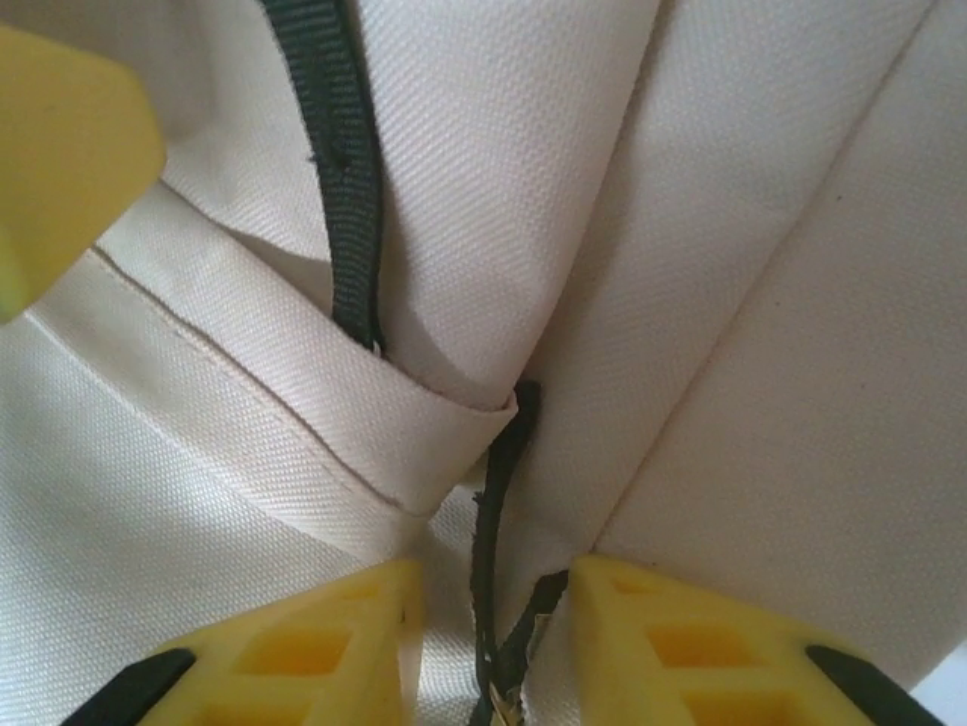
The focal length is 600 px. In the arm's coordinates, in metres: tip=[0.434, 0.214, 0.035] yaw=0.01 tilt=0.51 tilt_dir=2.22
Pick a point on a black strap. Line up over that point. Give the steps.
Black strap: pixel (313, 29)
Spot straight below the gripper: (496, 589)
Error right in the picture ~ -0.012 m
Error up in the picture ~ 0.076 m
Picture right, in the arm's axes = (cos(yaw), sin(yaw)) = (cos(0.01), sin(0.01)) = (1.000, 0.010)
Picture up, in the arm's axes = (-sin(yaw), cos(yaw)) = (-0.010, 1.000)
Move = error right * picture right + error up * picture up = -0.012 * (1.000, 0.010) + 0.076 * (-0.010, 1.000) = (-0.013, 0.076) m
Goal = tip + move = (0.434, 0.214) + (-0.013, 0.076) = (0.421, 0.290) m
Distance to move = sqrt((-0.013)**2 + 0.076**2) = 0.077 m
Lined up before moving (within 0.02 m)? 0.077 >= 0.02, so no
